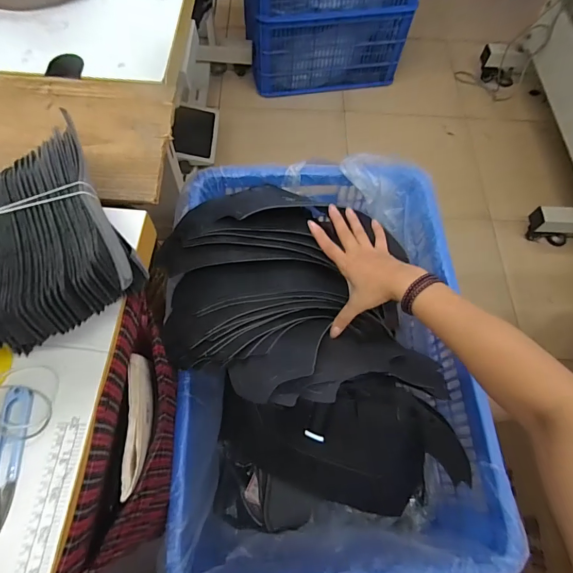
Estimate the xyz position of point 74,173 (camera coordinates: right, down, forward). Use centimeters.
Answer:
(-17.3, -9.2, 31.7)

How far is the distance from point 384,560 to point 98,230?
0.459 m

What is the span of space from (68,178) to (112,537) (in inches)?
12.18

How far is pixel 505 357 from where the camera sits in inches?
13.15

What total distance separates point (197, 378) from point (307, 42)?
132.6cm

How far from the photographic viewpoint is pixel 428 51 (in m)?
1.714

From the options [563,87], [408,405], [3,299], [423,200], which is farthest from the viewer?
[563,87]

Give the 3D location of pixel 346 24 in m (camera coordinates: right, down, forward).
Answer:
(0.211, -0.918, 1.354)

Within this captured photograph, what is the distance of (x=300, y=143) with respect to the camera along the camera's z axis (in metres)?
1.525

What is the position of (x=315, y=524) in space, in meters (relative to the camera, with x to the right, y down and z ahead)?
(0.042, 0.352, 0.563)

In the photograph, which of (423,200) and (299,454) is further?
(423,200)

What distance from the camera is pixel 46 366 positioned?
329 millimetres

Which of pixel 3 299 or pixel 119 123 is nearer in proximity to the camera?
pixel 3 299

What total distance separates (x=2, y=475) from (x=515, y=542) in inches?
20.72

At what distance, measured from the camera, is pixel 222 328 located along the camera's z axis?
468mm

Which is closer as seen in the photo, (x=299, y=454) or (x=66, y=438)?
(x=66, y=438)

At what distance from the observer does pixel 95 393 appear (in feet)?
1.057

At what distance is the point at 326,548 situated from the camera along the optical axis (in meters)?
0.468

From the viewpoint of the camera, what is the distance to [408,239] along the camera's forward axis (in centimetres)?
68.3

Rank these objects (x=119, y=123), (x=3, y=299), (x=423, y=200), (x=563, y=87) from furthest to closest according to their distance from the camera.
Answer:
1. (x=563, y=87)
2. (x=423, y=200)
3. (x=119, y=123)
4. (x=3, y=299)

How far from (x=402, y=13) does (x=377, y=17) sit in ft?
0.289

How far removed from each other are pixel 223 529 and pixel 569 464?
45.1 centimetres

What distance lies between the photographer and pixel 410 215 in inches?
26.55
